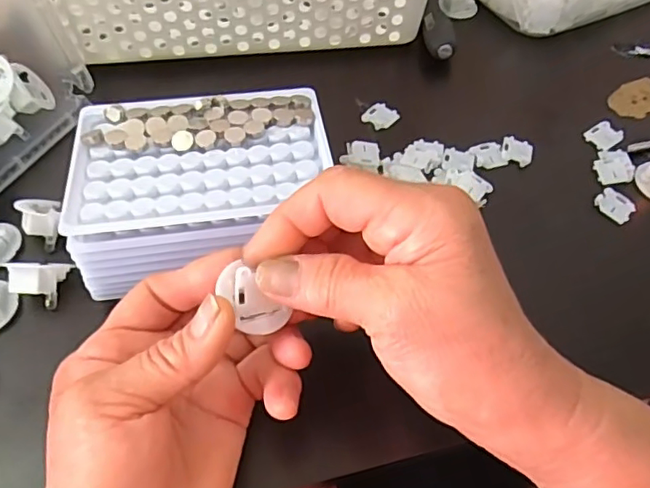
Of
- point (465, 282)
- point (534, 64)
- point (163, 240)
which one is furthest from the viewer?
point (534, 64)

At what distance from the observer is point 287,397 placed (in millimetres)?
231

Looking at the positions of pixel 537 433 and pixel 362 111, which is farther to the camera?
pixel 362 111

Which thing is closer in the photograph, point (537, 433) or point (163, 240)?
point (537, 433)

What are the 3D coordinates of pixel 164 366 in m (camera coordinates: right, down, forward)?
(-0.060, 0.046, 0.220)

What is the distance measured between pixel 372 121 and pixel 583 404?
0.815 ft

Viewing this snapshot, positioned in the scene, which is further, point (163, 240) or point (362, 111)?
point (362, 111)

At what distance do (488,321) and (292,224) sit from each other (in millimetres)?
83

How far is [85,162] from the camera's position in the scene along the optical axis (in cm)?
30.4

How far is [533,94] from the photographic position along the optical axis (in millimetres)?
430

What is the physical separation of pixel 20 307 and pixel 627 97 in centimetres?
42.3

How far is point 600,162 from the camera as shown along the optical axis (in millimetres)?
371

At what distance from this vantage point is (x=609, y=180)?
0.363 m

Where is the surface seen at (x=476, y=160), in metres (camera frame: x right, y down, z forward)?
(0.100, -0.055, 0.373)

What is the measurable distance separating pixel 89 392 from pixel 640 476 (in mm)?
201

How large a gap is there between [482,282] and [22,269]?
235mm

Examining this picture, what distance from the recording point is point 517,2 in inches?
17.61

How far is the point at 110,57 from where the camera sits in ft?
1.361

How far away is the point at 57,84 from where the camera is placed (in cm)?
39.5

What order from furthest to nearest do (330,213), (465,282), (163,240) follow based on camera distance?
(163,240) > (330,213) > (465,282)

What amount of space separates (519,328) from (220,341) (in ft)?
0.364

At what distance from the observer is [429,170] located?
36.7cm

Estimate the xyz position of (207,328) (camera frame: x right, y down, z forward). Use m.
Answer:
(-0.045, 0.032, 0.222)
